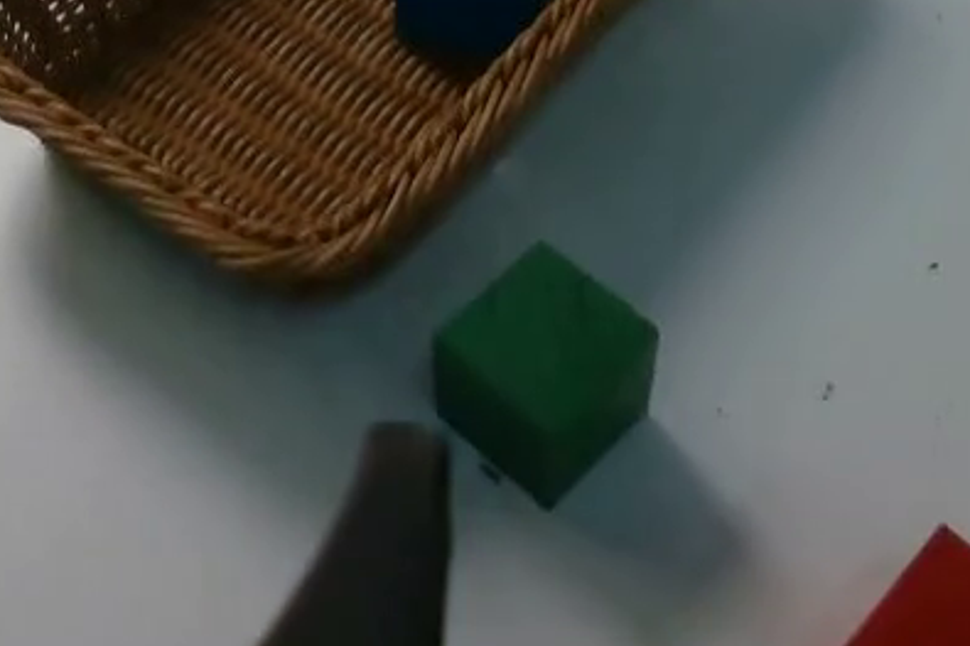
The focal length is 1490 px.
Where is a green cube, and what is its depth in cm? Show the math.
Location: (541, 367)
Endpoints: (472, 442), (618, 296)
Span in pixels = √((618 - 472)² + (442 - 296)²) = 206 px
True span ≈ 6.6 cm
Depth = focal length × true span / span in pixels = 1490 × 6.6 / 206 = 47.7 cm
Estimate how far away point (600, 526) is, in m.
0.464
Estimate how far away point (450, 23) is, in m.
0.555
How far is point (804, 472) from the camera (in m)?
0.474
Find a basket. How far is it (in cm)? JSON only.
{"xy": [178, 13], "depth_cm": 59.2}
